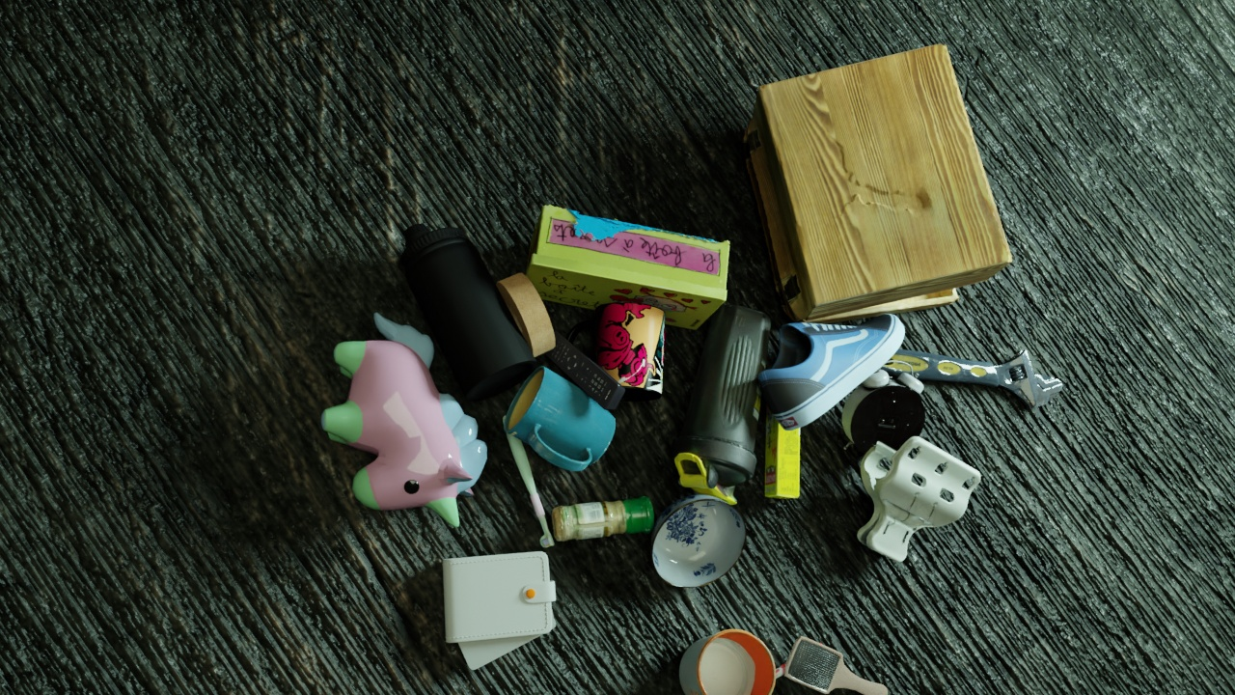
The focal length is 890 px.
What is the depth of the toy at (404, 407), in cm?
94.0
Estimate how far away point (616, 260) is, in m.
0.975
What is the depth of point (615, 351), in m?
0.978
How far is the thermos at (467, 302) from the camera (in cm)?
97.6
